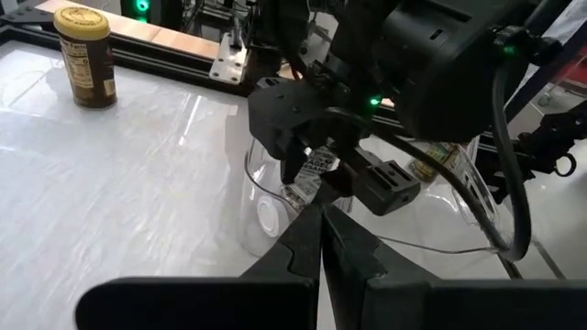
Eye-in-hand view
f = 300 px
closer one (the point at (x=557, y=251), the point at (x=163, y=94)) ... point at (x=163, y=94)
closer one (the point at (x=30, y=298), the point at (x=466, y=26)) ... point at (x=466, y=26)
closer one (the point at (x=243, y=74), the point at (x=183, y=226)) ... point at (x=183, y=226)
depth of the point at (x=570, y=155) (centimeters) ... 60.7
